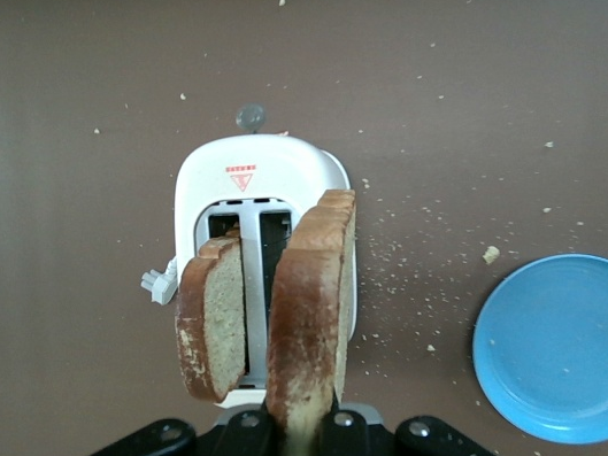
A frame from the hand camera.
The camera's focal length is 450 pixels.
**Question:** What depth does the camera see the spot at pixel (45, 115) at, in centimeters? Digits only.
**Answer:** 55.3

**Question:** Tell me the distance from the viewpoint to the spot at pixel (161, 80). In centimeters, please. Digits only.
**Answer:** 52.3

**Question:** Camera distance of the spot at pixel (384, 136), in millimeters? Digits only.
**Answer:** 483

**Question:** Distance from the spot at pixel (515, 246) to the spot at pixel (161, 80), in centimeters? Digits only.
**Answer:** 44.1

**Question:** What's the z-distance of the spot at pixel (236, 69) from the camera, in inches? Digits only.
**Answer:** 20.0

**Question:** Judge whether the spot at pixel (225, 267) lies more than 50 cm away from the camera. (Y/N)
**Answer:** N.

